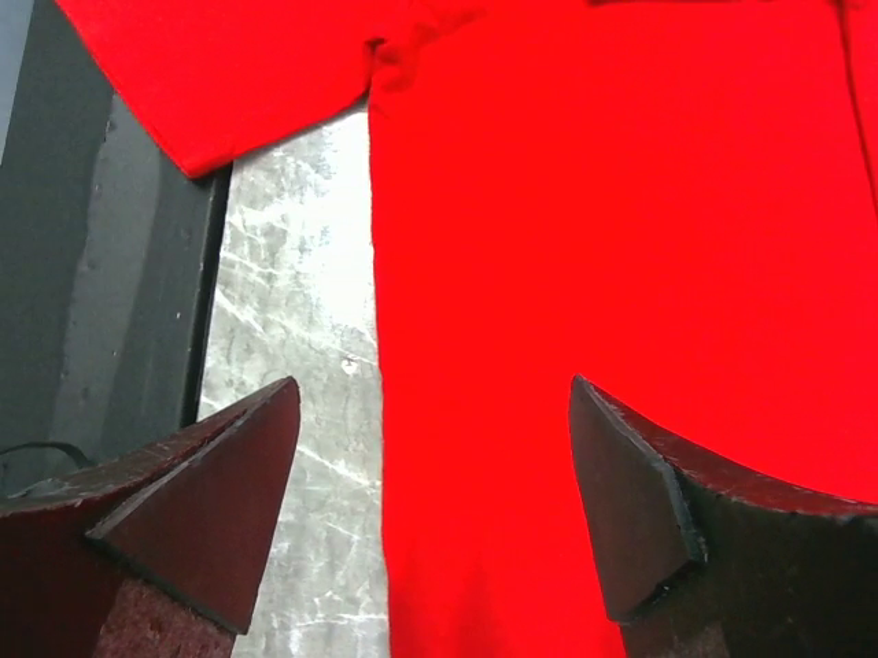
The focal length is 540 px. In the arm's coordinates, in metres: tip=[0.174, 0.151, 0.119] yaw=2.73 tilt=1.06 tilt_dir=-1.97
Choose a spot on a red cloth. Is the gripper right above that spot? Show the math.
Red cloth: at (623, 195)
Going straight down, the gripper lands at: (444, 407)
Error right in the image ~ 0.090 m
Error up in the image ~ 0.106 m
Image right, in the arm's axes = (cos(yaw), sin(yaw)) = (cos(2.73), sin(2.73)) = (-0.916, 0.400)
Image up, in the arm's axes = (-sin(yaw), cos(yaw)) = (-0.400, -0.916)
Move = error right * image right + error up * image up = 0.090 * (-0.916, 0.400) + 0.106 * (-0.400, -0.916) = (-0.125, -0.061) m
New position = tip + move = (0.174, 0.151) + (-0.125, -0.061) = (0.049, 0.090) m
Distance to move = sqrt((-0.125)**2 + (-0.061)**2) = 0.139 m
Lined up (within 0.02 m)? 0.139 >= 0.02, so no
